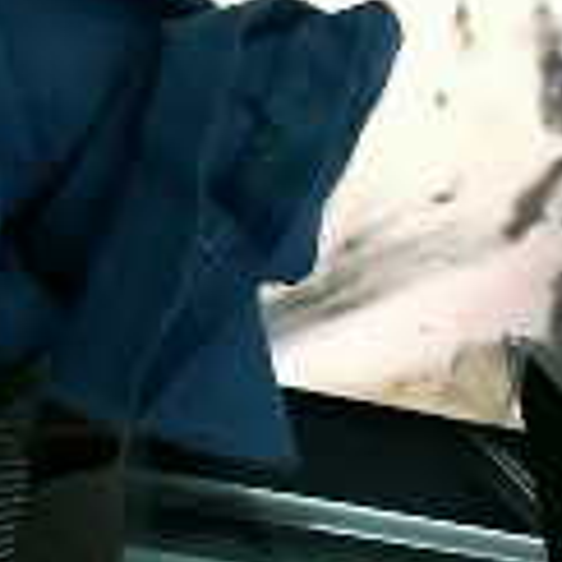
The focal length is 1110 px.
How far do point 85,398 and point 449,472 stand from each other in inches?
7.63

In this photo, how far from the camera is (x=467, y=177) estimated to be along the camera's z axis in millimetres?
404

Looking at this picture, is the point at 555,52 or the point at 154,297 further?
the point at 555,52

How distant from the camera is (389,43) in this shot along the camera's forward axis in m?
0.31

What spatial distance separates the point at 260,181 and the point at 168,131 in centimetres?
2.9

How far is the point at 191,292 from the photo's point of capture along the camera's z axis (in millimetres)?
292

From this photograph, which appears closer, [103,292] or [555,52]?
[103,292]

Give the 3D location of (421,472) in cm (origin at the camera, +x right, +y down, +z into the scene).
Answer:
(5.4, 7.3, 43.2)

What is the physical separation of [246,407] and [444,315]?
126mm

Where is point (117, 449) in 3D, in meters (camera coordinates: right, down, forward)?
(-0.056, 0.057, 0.383)

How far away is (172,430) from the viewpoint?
30.4 cm

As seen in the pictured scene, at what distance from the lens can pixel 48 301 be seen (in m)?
0.31

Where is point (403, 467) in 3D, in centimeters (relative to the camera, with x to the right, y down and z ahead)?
(4.7, 7.1, 43.0)

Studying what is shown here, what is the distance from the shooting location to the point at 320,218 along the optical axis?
0.31 metres

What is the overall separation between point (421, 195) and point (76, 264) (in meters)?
0.15

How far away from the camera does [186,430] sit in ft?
1.00

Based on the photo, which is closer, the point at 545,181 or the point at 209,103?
the point at 209,103

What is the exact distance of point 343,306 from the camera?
40.9 centimetres

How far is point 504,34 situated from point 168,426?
19.4cm

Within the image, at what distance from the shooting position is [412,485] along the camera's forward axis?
17.01 inches

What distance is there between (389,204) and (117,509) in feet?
0.48
